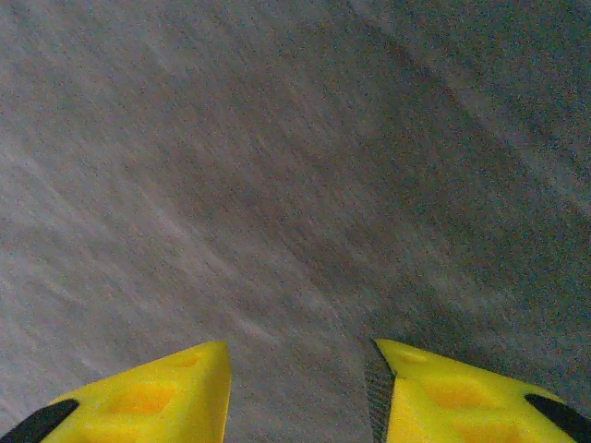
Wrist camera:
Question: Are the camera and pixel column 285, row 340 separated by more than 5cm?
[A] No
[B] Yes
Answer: B

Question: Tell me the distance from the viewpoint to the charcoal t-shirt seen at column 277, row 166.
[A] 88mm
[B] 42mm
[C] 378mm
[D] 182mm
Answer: A

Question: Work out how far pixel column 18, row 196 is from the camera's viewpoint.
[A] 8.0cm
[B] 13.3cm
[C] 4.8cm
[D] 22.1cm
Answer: B

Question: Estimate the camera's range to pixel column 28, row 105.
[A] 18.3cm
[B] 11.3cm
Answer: B

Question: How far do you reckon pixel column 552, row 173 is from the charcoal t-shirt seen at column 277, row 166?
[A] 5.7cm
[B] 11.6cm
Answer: A

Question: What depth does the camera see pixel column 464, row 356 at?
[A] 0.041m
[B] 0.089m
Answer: B

